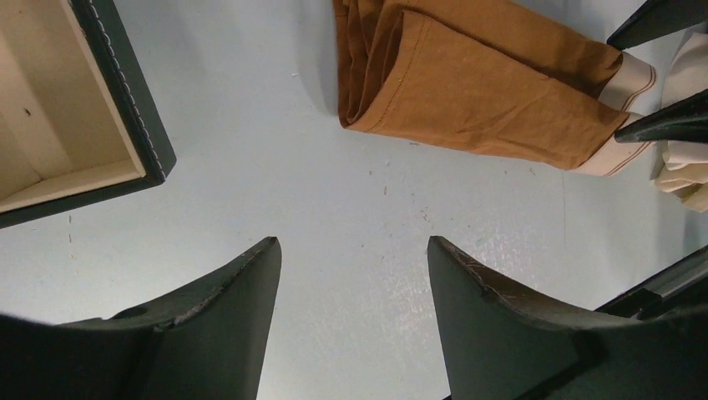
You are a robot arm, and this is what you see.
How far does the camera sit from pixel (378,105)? 198 millimetres
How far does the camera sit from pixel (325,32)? 205 millimetres
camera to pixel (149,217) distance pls 204 millimetres
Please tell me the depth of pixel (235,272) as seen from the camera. 103 millimetres
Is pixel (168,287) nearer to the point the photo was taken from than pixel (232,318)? no
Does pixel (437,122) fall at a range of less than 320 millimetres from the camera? yes
